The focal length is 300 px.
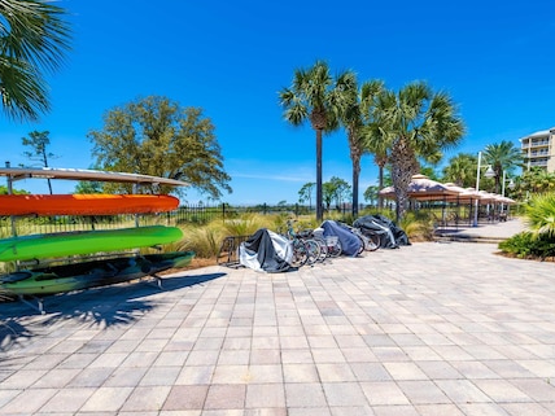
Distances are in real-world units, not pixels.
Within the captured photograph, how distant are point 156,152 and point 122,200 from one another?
1144 cm

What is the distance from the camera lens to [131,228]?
225 inches

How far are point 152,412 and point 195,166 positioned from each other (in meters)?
16.1

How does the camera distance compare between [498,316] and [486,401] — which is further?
[498,316]

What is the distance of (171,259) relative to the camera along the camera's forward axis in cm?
593

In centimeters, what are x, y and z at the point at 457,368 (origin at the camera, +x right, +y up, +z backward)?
(164, -147, -288)

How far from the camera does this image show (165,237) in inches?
228

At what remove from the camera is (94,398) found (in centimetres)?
238

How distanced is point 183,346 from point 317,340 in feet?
4.83

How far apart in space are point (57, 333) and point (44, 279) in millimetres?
1202

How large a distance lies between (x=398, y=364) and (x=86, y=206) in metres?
4.89

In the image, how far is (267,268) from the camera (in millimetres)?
6816

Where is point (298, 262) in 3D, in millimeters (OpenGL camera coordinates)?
(502, -1317, -7490)

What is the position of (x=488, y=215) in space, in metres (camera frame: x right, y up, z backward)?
(18.32, -0.59, -26.87)

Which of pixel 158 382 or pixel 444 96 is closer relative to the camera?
pixel 158 382

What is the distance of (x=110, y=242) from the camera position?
504 cm

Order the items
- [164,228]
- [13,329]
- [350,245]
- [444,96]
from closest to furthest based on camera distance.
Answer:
[13,329], [164,228], [350,245], [444,96]

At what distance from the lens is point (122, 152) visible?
16188 mm

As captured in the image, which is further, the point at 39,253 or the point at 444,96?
the point at 444,96

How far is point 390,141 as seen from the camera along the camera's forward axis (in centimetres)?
1220

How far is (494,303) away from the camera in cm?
476

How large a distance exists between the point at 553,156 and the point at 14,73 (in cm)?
8238

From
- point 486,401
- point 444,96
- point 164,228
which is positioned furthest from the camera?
point 444,96
